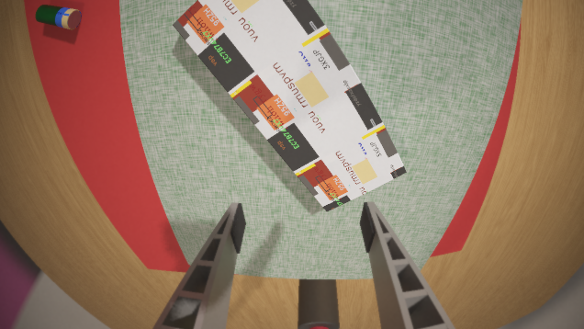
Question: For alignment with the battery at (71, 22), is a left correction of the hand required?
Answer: Yep.

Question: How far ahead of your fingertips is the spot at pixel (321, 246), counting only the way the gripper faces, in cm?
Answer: ~9.7 centimetres.

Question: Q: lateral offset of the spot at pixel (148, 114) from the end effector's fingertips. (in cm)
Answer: Left: 15.2 centimetres.

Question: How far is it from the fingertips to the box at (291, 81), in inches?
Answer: ~3.7 inches.

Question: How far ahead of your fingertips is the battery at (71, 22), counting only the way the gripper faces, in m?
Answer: ~0.090 metres.

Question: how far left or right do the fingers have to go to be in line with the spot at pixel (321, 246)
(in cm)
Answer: Right: 2.6 centimetres.

